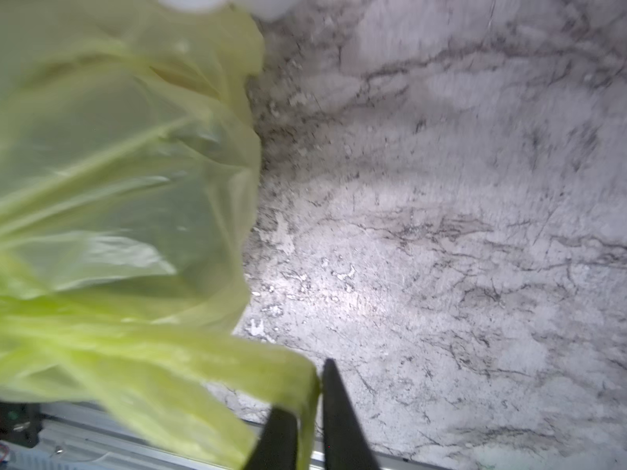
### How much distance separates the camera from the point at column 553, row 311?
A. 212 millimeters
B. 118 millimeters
A

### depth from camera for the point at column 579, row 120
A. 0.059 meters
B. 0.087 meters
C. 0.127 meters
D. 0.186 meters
D

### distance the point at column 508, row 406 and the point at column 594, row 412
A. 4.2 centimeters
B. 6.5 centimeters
B

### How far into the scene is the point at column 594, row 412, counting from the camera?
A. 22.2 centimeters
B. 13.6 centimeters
A

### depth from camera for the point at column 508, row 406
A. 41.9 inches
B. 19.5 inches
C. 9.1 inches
C

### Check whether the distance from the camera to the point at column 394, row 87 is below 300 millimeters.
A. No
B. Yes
B

